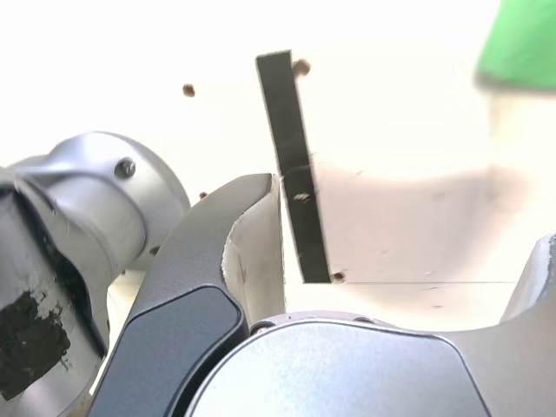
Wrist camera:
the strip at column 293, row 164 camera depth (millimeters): 196
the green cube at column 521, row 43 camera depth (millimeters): 146
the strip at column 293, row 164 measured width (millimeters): 18
